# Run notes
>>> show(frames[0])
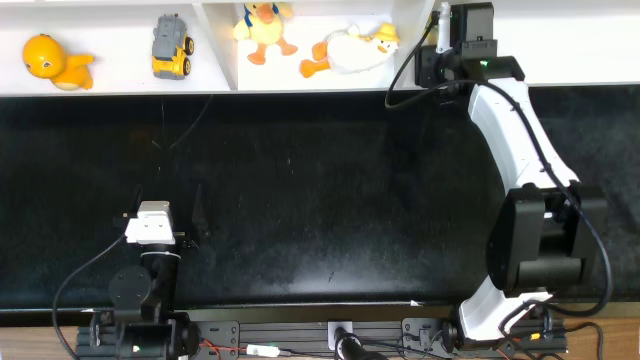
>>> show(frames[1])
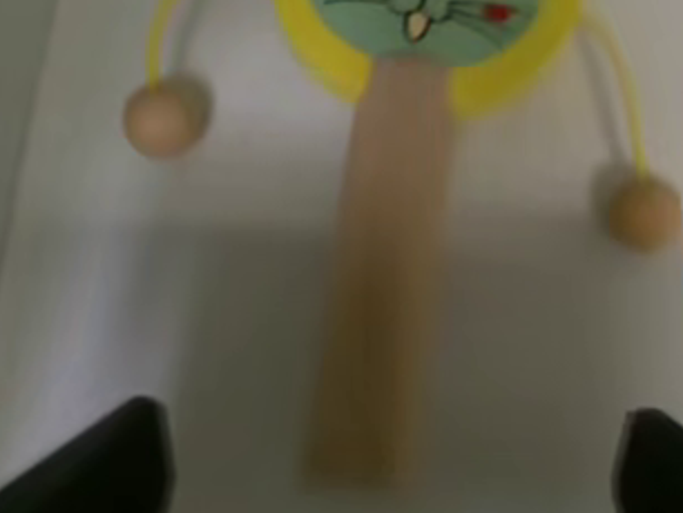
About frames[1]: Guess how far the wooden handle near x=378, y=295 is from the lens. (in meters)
0.112 m
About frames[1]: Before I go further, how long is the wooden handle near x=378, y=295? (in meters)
0.066 m
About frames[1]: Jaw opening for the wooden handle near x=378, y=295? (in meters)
0.015 m
